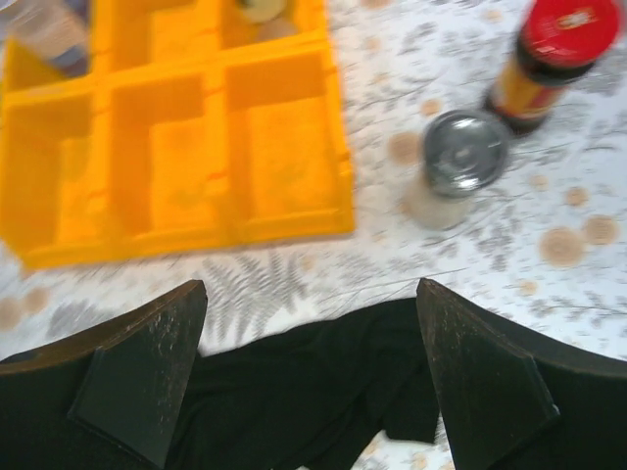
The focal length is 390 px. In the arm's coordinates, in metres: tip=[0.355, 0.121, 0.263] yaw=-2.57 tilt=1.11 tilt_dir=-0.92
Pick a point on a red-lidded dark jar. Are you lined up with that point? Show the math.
Red-lidded dark jar: at (564, 34)
Where the gripper would land if lowered straight down: (351, 314)
Offset right in the picture ~ 0.167 m
Offset up in the picture ~ 0.192 m
Picture right, in the arm's axes = (cos(yaw), sin(yaw)) = (cos(-2.57), sin(-2.57)) = (-0.841, -0.541)
Picture up, in the arm's axes = (-sin(yaw), cos(yaw)) = (0.541, -0.841)
Move = offset right * picture right + offset up * picture up = 0.167 * (-0.841, -0.541) + 0.192 * (0.541, -0.841) = (-0.037, -0.252) m
Target = tip + move = (0.355, 0.121) + (-0.037, -0.252) = (0.318, -0.131) m
Length of the move = sqrt((-0.037)**2 + (-0.252)**2) = 0.255 m
Lined up (within 0.02 m)? 0.255 >= 0.02, so no
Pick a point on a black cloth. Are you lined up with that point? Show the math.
Black cloth: at (290, 400)
Where the gripper would land if lowered straight down: (351, 314)
Offset right in the picture ~ -0.058 m
Offset up in the picture ~ -0.081 m
Picture right, in the arm's axes = (cos(yaw), sin(yaw)) = (cos(-2.57), sin(-2.57)) = (-0.841, -0.541)
Picture up, in the arm's axes = (-sin(yaw), cos(yaw)) = (0.541, -0.841)
Move = offset right * picture right + offset up * picture up = -0.058 * (-0.841, -0.541) + (-0.081) * (0.541, -0.841) = (0.005, 0.099) m
Target = tip + move = (0.355, 0.121) + (0.005, 0.099) = (0.360, 0.220) m
Length of the move = sqrt(0.005**2 + 0.099**2) = 0.099 m
Lined up (within 0.02 m)? 0.099 >= 0.02, so no
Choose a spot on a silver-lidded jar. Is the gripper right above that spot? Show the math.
Silver-lidded jar: at (466, 142)
Where the gripper would land if lowered straight down: (351, 314)
Offset right in the picture ~ 0.092 m
Offset up in the picture ~ 0.114 m
Picture right, in the arm's axes = (cos(yaw), sin(yaw)) = (cos(-2.57), sin(-2.57)) = (-0.841, -0.541)
Picture up, in the arm's axes = (-sin(yaw), cos(yaw)) = (0.541, -0.841)
Move = offset right * picture right + offset up * picture up = 0.092 * (-0.841, -0.541) + 0.114 * (0.541, -0.841) = (-0.016, -0.146) m
Target = tip + move = (0.355, 0.121) + (-0.016, -0.146) = (0.339, -0.025) m
Length of the move = sqrt((-0.016)**2 + (-0.146)**2) = 0.147 m
Lined up (within 0.02 m)? 0.147 >= 0.02, so no
